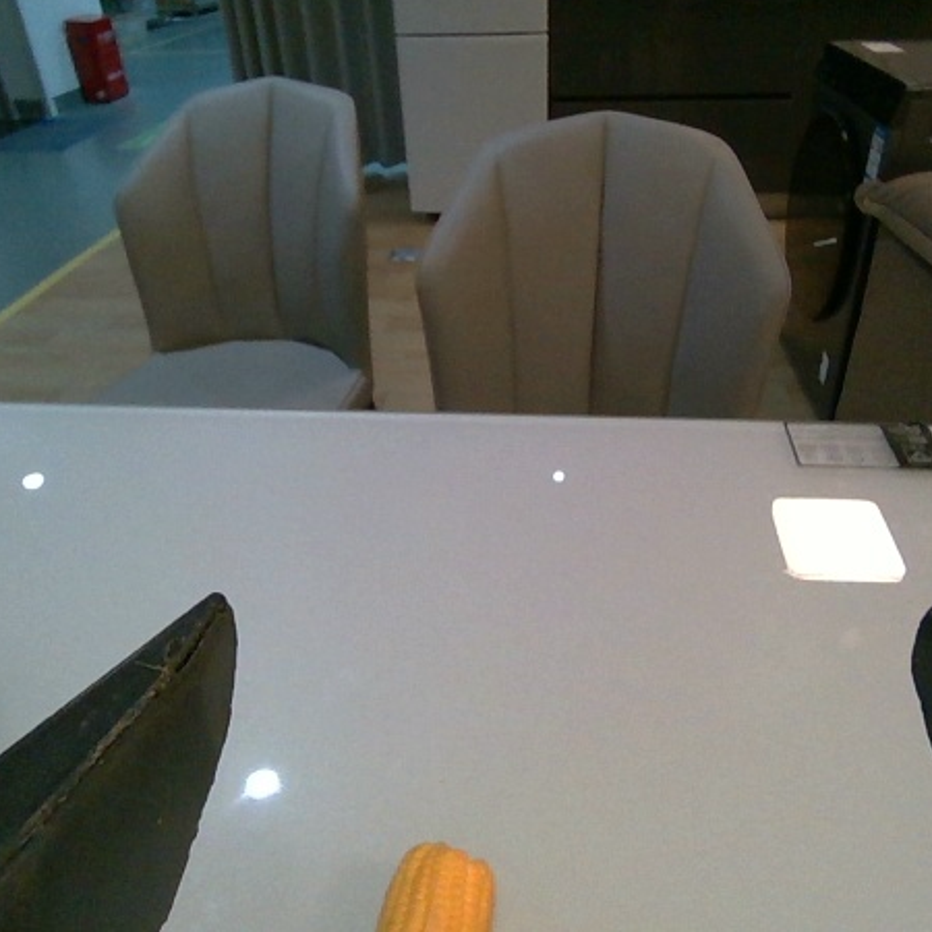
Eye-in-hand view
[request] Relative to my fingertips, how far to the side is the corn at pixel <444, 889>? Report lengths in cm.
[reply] left: 3.6 centimeters
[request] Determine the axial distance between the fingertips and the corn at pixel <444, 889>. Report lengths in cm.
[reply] 14.0 centimeters
